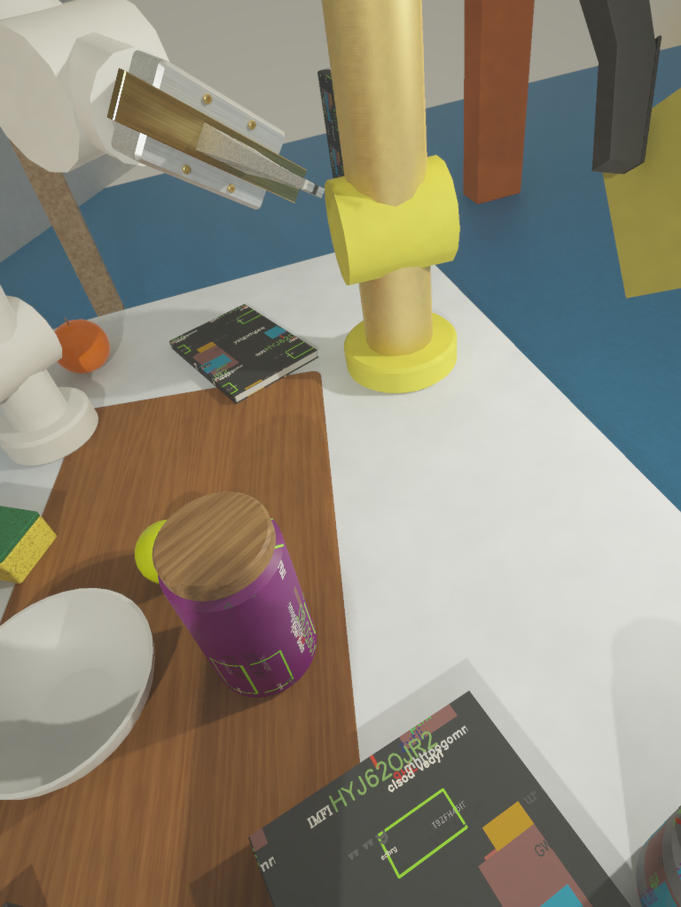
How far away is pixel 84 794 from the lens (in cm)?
39.2

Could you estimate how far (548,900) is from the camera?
29.7 centimetres

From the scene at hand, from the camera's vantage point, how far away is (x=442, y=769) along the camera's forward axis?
34.7cm

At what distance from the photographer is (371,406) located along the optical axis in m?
0.646

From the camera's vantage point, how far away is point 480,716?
0.366 meters

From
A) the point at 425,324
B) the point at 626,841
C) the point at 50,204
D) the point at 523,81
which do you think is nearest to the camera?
the point at 626,841

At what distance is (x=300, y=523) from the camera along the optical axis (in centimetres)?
53.6

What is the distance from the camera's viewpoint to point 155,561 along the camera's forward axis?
34.0 cm

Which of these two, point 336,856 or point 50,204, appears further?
point 50,204

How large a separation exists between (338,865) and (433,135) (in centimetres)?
452.2

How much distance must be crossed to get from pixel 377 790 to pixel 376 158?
49.2 centimetres

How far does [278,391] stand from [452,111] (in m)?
4.593

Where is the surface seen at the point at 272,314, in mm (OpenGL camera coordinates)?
(-99, 202, -826)

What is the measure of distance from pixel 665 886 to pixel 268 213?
11.818ft

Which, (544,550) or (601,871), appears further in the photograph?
(544,550)

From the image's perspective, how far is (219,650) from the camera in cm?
36.7

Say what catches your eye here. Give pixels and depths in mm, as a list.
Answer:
- book (242, 352): 743 mm

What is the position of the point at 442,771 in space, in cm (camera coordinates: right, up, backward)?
(6.2, -19.5, -34.7)
